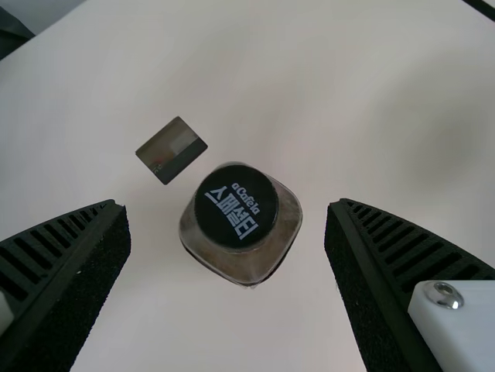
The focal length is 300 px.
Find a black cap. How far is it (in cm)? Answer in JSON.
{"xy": [236, 199], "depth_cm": 13.6}
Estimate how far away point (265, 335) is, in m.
0.272
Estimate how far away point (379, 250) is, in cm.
8.9
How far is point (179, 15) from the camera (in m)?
0.362
